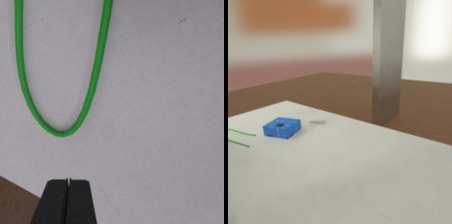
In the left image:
Is it the case that the spot at pixel (152, 26) is closer to the camera than the spot at pixel (17, 81)? Format: JSON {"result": true}
Distance from camera: which is greater, the spot at pixel (200, 69) or the spot at pixel (182, 147)? Format: JSON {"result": "spot at pixel (182, 147)"}
What is the true 3D distance from the spot at pixel (152, 26) to the spot at pixel (182, 147)? (Unit: mm) Format: JSON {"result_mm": 81}
Check: the spot at pixel (173, 190) nearer than 100 millimeters to camera? Format: JSON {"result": false}
does the camera sit more than 300 millimeters from the spot at pixel (17, 135)
Format: JSON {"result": false}
